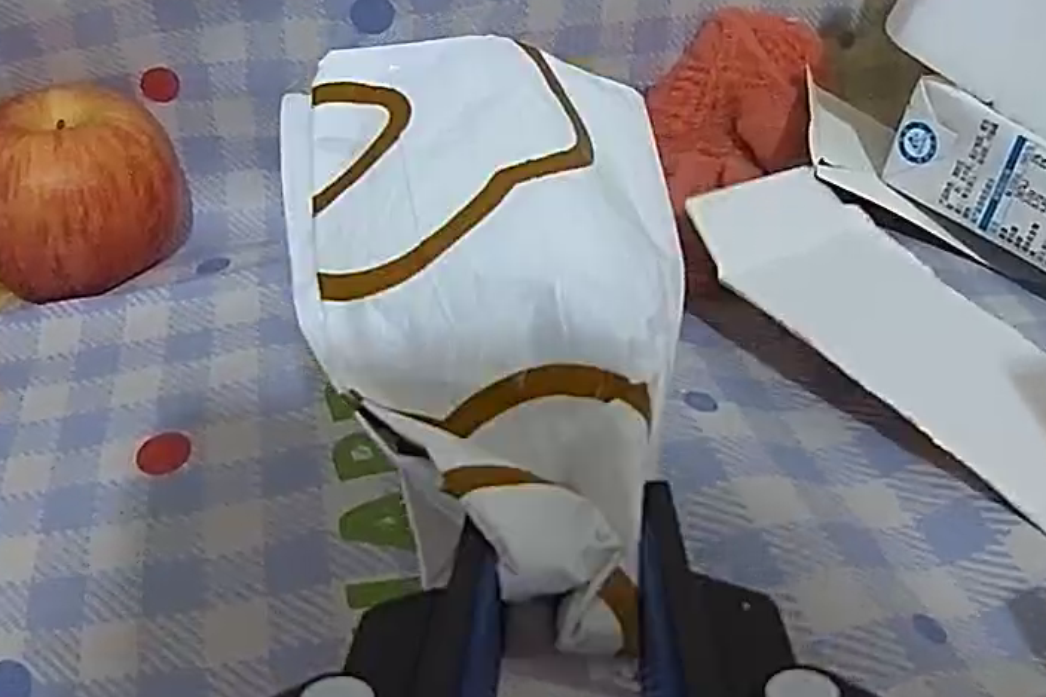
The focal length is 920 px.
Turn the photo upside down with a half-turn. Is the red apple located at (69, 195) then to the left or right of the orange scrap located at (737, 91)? right
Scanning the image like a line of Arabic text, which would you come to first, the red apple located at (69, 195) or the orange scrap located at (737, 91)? the orange scrap
